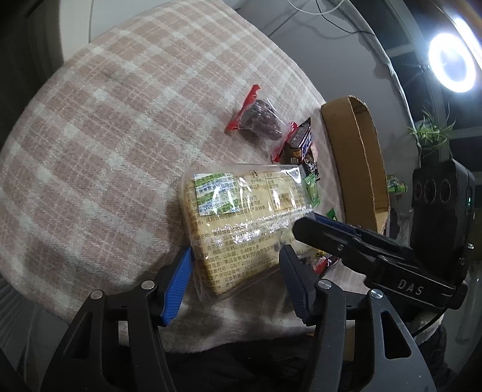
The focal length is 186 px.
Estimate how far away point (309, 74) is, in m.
0.575
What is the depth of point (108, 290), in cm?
10.1
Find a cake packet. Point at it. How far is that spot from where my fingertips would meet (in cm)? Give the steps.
Where the fingertips would meet: at (237, 248), depth ≈ 13.1 cm
Cake packet: at (241, 223), depth ≈ 12.7 cm
Ahead = object depth - fingertip depth = 12.7 - 13.1 = -0.4 cm
Right of the fingertips ≈ 0.3 cm
Down from the fingertips ≈ -1.9 cm
Total distance = √(ahead² + right² + down²) = √((-0.4)² + 0.3² + (-1.9)²) = 2.0 cm
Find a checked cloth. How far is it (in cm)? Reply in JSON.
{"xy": [99, 156], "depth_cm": 10.6}
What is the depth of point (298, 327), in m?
0.213
